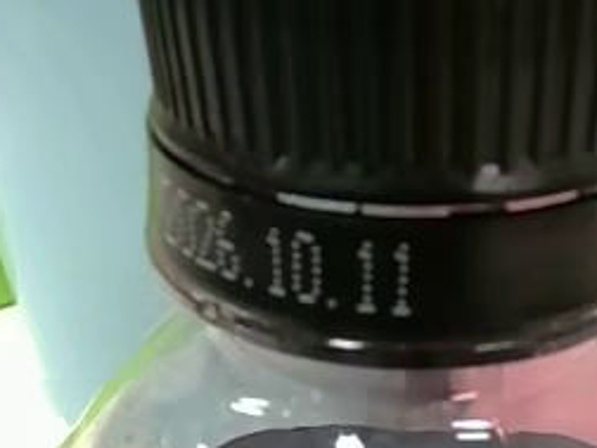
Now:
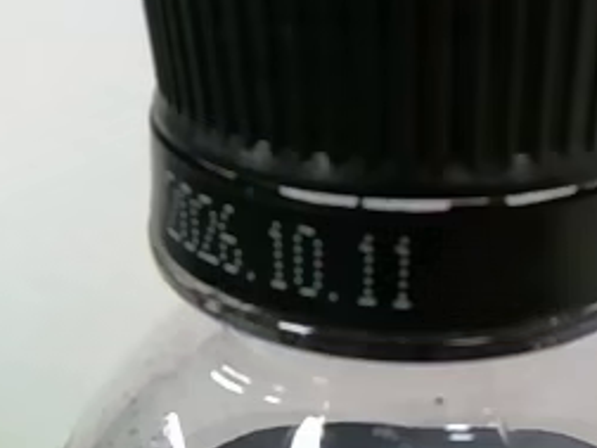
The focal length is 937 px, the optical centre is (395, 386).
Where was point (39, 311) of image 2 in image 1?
out of view
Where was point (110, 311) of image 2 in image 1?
out of view
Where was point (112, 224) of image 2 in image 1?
out of view
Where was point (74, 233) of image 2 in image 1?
out of view
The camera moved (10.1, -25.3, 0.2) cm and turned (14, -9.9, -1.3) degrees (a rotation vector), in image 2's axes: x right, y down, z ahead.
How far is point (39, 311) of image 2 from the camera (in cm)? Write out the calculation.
In image 1: out of view, so can't triangulate
Estimated depth ≈ 31.1 cm
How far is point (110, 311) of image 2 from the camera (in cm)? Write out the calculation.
In image 1: out of view, so can't triangulate
Estimated depth ≈ 28.7 cm
